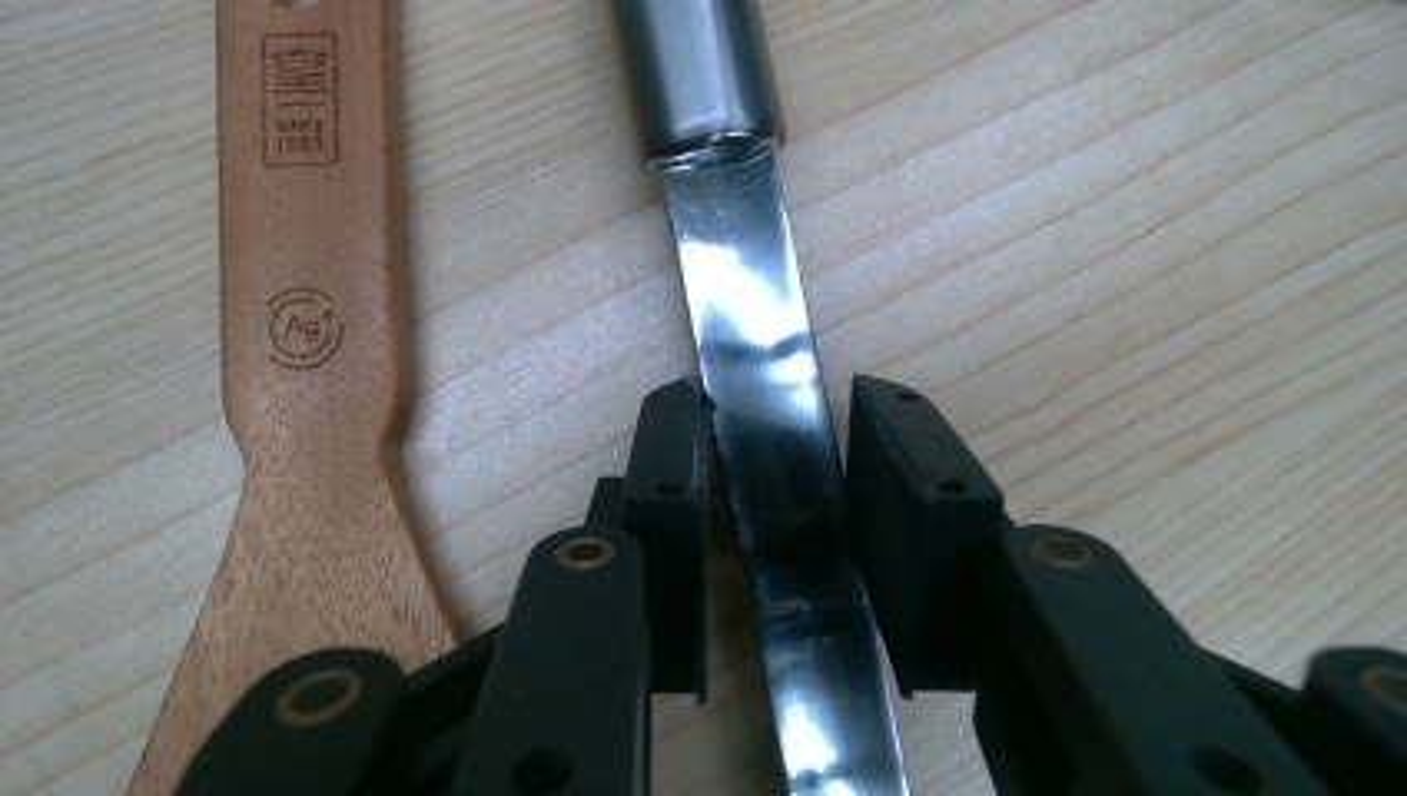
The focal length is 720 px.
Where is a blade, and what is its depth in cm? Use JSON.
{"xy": [758, 363], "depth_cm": 8.9}
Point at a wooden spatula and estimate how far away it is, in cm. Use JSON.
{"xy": [320, 585], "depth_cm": 10.1}
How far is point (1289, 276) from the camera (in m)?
0.120
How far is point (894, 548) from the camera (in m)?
0.078
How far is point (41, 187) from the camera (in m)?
0.110
